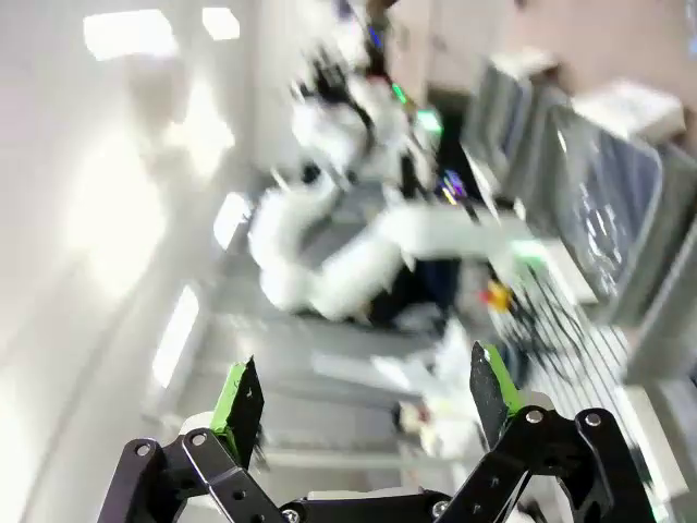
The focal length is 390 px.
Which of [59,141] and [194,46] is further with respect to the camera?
[194,46]

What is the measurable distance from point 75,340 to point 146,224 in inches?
41.08

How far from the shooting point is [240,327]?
3.502m

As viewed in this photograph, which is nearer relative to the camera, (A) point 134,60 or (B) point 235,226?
(A) point 134,60

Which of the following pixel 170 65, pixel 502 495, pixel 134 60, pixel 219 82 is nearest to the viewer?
pixel 502 495

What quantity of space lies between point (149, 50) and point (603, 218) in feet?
9.257

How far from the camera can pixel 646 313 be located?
379 mm

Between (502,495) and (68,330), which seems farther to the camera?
(68,330)

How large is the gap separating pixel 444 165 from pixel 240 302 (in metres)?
2.526

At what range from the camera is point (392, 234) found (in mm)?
939

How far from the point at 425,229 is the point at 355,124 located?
11.63 inches

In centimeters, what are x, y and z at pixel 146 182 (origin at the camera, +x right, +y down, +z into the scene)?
(-139.2, -60.2, 247.5)

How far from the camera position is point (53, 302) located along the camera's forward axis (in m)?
1.578

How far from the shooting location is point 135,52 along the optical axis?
6.683 ft

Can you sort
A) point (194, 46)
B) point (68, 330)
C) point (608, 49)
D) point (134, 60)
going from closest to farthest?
point (608, 49)
point (68, 330)
point (134, 60)
point (194, 46)

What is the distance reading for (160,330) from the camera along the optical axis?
2817 mm

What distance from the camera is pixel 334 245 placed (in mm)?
4838

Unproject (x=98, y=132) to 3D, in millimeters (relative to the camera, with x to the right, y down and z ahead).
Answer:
(-1396, -768, 1836)

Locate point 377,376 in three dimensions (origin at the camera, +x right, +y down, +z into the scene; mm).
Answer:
(82, 300, 1096)

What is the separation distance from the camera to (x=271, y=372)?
10.477ft

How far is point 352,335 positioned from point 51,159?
2.867 metres

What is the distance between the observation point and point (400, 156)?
2.100 meters

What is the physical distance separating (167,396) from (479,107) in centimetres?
289.1
